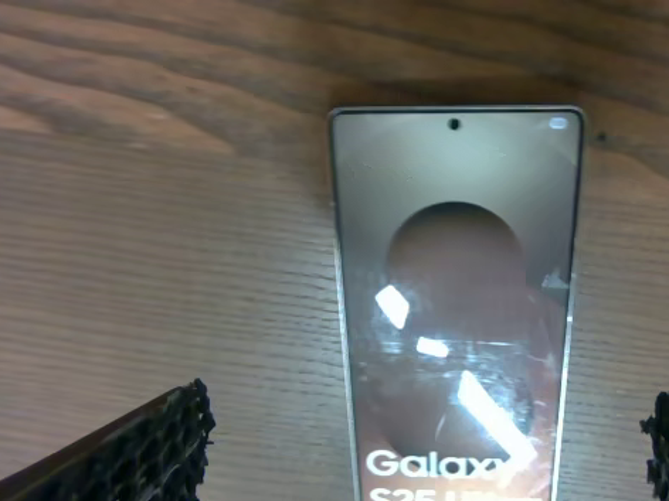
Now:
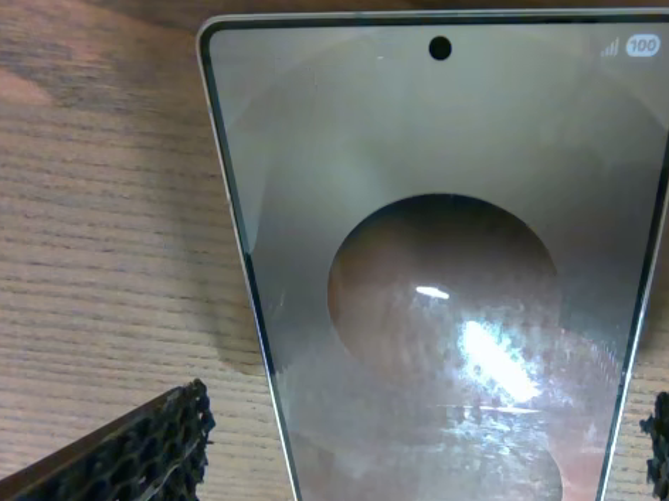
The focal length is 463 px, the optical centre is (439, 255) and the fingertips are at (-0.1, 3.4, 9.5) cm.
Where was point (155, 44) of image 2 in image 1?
[298, 122]
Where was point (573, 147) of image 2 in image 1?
[525, 176]
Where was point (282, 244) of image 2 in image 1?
[361, 232]
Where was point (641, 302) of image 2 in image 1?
[571, 268]
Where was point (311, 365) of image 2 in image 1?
[371, 314]
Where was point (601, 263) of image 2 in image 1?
[547, 244]
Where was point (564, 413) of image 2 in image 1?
[531, 346]
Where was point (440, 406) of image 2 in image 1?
[452, 342]
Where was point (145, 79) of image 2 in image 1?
[289, 141]
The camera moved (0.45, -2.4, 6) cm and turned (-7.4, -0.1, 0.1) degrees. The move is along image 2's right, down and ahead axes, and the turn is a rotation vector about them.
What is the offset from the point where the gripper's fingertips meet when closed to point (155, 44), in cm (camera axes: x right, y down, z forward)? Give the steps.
In image 1: (298, 122)
Lens distortion: small
Without the rotation = (298, 122) rotated by (7.4, 0.1, -0.1) degrees = (292, 55)
Parallax in x = 292 - 155 = 137 px
Pixels from centre = 292 - 439 = -147 px
Depth = (focal length * move right - pixels from centre * move ahead) / parallax = (463 * 0.45 - (-147) * 6) / 137 = (208.35 - (-882)) / 137 = 1090.35 / 137 = 8.0 cm
Right of the camera = (x - centre x) * depth / focal length = (155 - 439) * 8.0 / 463 = -4.9 cm
Down from the camera = (y - centre y) * depth / focal length = (44 - 255) * 8.0 / 463 = -3.6 cm
Offset = (right, down, depth) - fingertips = (-4.9, -3.6, 8.0) - (-0.1, 3.4, 9.5) = (-4.8, -7.0, -1.5) cm
Between the fingers? no
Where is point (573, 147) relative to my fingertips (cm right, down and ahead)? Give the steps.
In image 1: (525, 176)
Lens distortion: small
Without the rotation = (525, 176) rotated by (7.4, 0.1, -0.1) degrees = (528, 113)
Parallax in x = 528 - 573 = -45 px
Pixels from centre = 528 - 439 = 89 px
Depth = (focal length * move right - pixels from centre * move ahead) / parallax = (463 * 0.45 - 89 * 6) / (-45) = (208.35 - 534) / (-45) = -325.65 / (-45) = 7.2 cm
Right of the camera = (x - centre x) * depth / focal length = (573 - 439) * 7.2 / 463 = 2.1 cm
Down from the camera = (y - centre y) * depth / focal length = (147 - 255) * 7.2 / 463 = -1.7 cm
Offset = (right, down, depth) - fingertips = (2.1, -1.7, 7.2) - (-0.1, 3.4, 9.5) = (2.2, -5.1, -2.3) cm
Between the fingers? no
